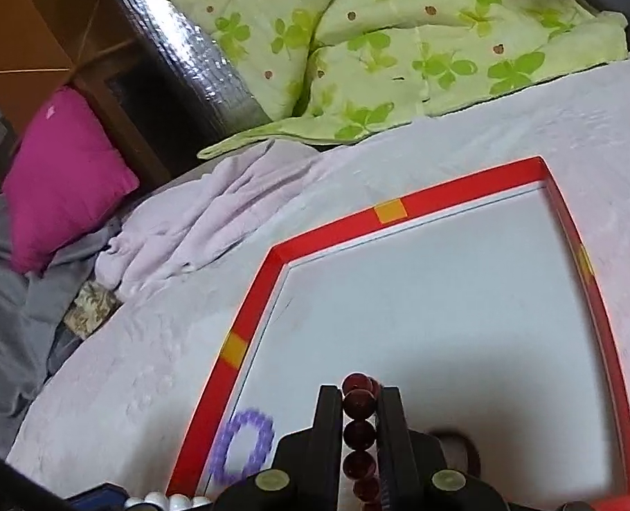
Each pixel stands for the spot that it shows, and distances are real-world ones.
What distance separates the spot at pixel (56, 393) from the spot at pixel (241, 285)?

approximately 42.0 centimetres

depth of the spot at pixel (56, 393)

approximately 59.1 centimetres

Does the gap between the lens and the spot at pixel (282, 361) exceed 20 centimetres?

yes

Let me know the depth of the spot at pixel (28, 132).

approximately 87.0 centimetres

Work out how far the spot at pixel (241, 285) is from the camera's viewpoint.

approximately 47.5 centimetres

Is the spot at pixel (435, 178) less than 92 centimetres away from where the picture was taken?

yes

